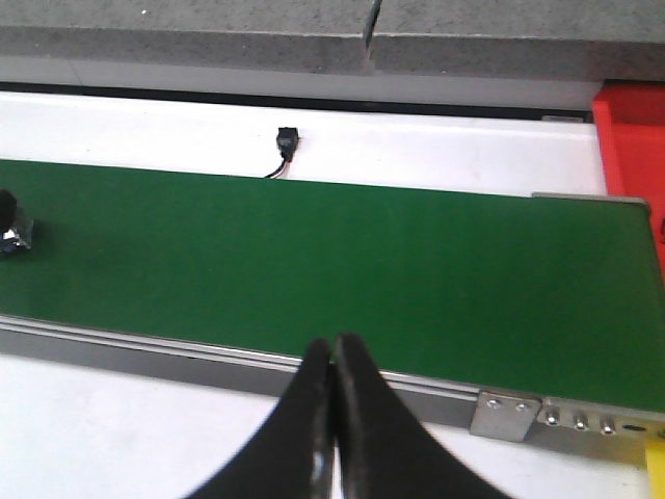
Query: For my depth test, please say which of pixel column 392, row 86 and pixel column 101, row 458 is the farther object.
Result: pixel column 392, row 86
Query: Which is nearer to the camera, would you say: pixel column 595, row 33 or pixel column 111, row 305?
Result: pixel column 111, row 305
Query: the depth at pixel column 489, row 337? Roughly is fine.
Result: approx. 307 millimeters
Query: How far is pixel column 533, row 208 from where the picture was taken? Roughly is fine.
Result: approx. 362 millimeters
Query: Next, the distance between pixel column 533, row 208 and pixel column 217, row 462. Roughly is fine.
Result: approx. 279 millimeters
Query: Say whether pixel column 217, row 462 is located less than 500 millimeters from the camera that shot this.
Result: yes
